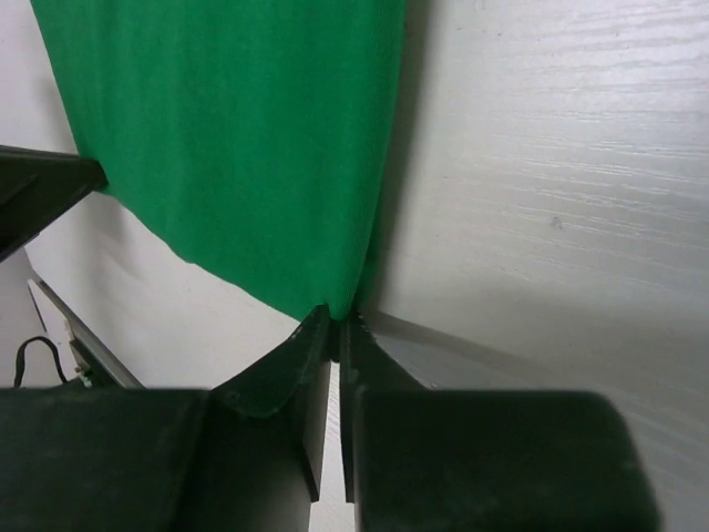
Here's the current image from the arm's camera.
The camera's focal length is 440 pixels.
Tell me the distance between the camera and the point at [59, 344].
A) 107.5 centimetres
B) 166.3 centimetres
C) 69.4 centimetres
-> C
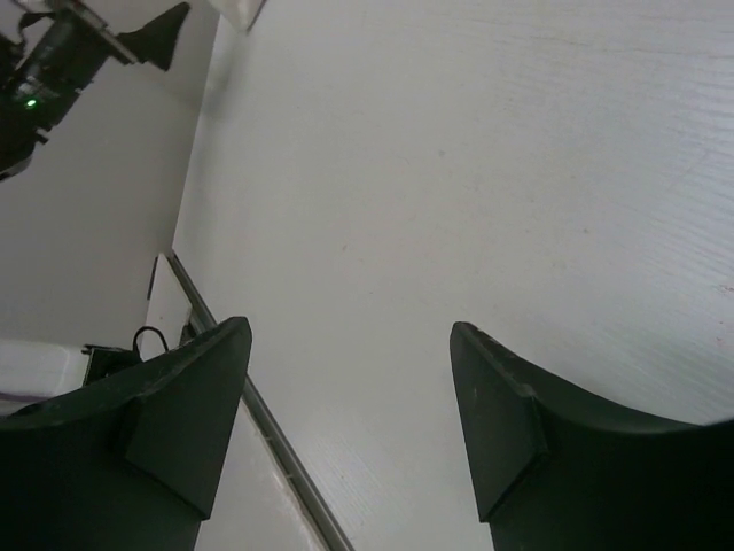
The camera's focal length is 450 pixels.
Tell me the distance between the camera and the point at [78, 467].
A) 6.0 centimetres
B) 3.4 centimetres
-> A
